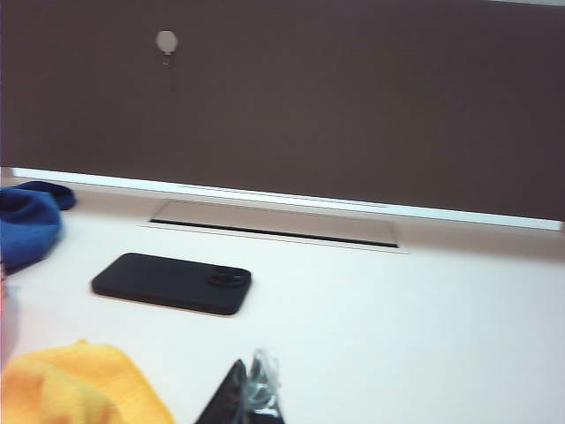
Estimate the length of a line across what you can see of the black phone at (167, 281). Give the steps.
True size ≈ 16.4 cm
Endpoints: (101, 272), (245, 293)
Size in pixels = √((245 - 101)² + (293 - 272)²) = 146 px
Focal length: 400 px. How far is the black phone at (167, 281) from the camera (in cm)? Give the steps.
Distance from the camera = focal length · true size / size in pixels = 400 · 16.4 / 146 = 44.9 cm
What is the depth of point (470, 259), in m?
0.57
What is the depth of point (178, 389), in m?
0.32
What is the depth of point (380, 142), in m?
0.66
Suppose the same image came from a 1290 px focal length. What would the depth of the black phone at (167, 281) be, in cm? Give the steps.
Distance from the camera = focal length · true size / size in pixels = 1290 · 16.4 / 146 = 144.9 cm
